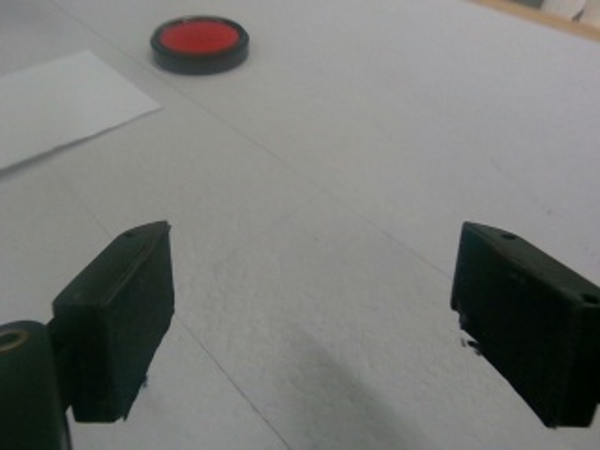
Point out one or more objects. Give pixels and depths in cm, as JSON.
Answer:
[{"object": "red disc", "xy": [201, 44], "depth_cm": 27.9}]

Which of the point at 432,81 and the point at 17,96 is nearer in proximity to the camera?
the point at 17,96

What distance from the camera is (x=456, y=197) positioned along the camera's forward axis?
8.11 inches

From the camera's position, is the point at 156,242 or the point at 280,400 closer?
the point at 156,242

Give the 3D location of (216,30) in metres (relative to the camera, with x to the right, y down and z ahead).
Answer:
(-0.061, -0.142, 0.294)

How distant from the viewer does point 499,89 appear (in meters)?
0.282

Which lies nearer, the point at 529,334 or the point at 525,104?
the point at 529,334

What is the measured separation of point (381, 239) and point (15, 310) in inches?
5.89

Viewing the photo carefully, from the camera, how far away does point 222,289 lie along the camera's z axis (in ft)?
0.524

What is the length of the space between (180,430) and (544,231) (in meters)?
0.178

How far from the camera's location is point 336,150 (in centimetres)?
22.5

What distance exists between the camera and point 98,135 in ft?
0.724

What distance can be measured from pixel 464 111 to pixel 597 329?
221 mm

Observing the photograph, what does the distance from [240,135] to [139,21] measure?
0.181m

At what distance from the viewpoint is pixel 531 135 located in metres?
0.247

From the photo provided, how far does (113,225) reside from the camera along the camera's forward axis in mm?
178

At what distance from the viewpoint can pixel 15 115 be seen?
0.228 m

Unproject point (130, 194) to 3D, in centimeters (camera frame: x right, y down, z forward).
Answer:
(-8.2, -1.5, 19.2)
